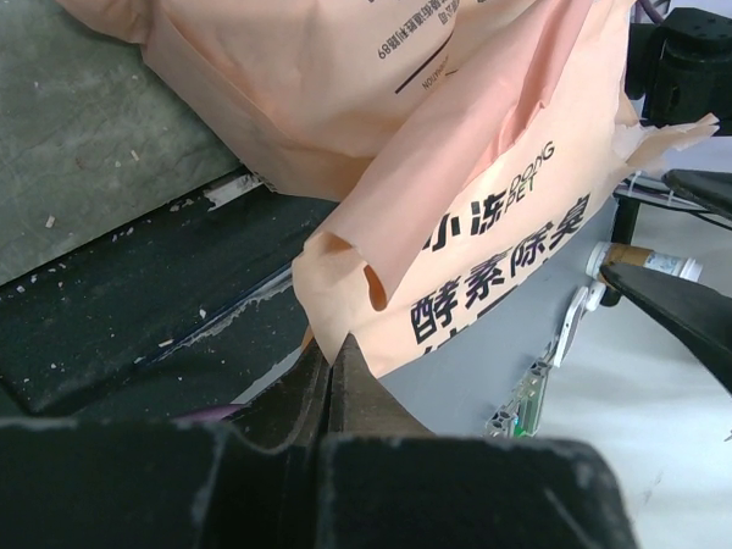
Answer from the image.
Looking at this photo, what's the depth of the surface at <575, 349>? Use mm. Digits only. 1105
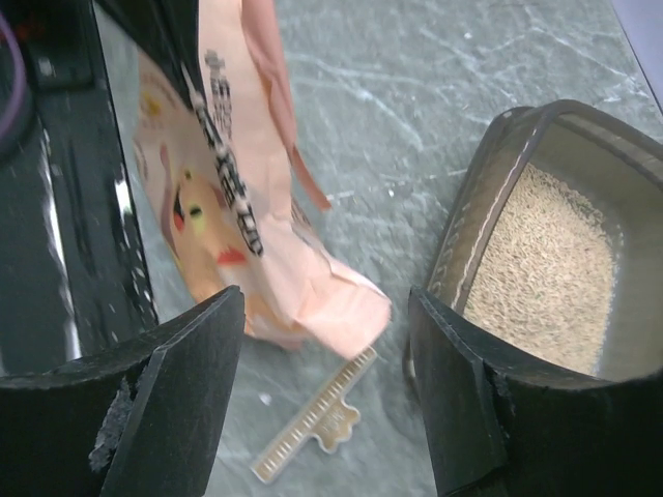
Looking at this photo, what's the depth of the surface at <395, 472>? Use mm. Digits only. 377
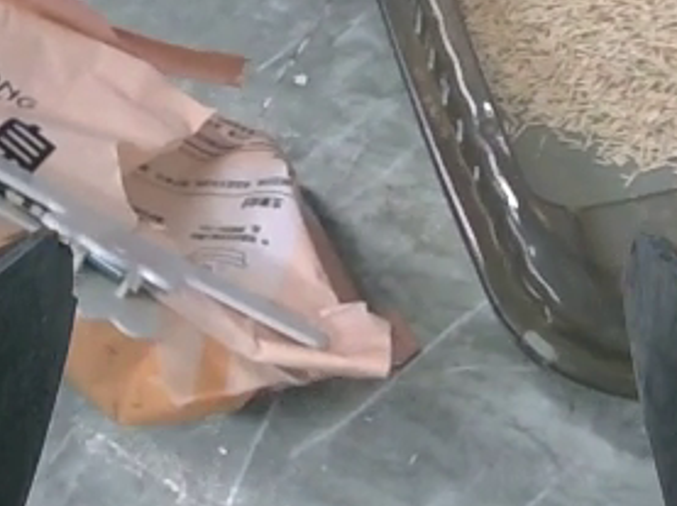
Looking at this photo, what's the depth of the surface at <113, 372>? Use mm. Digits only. 362
